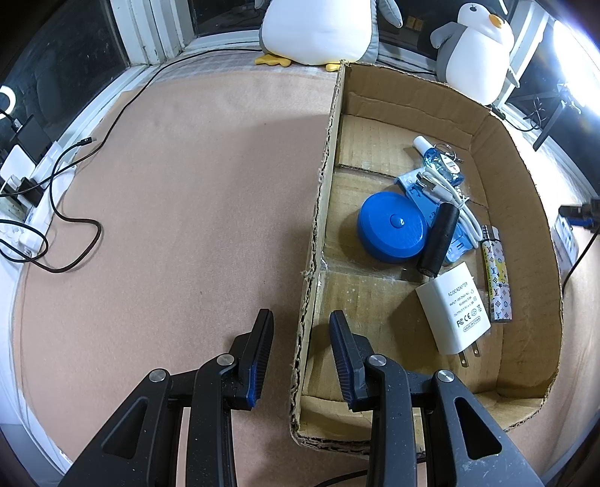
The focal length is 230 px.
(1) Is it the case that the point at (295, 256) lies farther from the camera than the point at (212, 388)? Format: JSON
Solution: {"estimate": true}
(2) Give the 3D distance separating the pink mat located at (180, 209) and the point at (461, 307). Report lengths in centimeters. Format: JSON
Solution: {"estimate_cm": 20.3}
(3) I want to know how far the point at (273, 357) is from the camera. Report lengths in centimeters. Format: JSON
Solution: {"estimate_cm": 12.6}
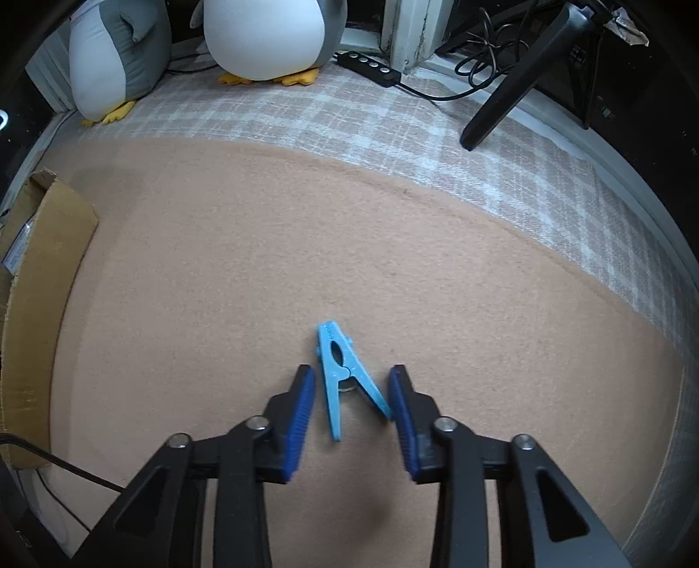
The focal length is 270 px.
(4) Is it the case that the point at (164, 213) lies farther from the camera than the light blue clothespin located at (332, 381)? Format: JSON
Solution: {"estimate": true}
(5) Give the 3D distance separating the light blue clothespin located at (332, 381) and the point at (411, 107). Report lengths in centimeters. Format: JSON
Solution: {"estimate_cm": 20.9}
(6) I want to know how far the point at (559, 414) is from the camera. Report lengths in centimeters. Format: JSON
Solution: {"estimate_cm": 12.2}
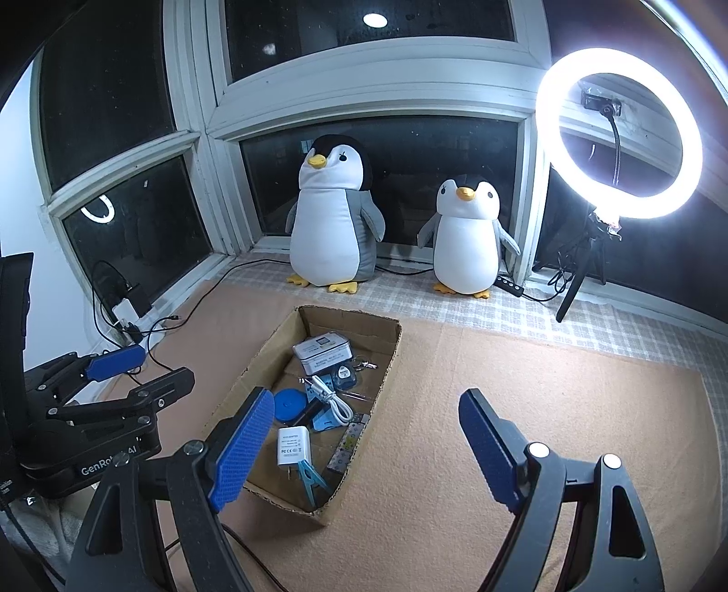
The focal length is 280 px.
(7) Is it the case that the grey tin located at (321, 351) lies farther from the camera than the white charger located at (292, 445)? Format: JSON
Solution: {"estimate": true}
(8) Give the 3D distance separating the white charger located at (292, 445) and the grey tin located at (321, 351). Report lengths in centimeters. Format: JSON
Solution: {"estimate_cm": 12.3}
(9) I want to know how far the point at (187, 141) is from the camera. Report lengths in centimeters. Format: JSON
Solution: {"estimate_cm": 47.6}
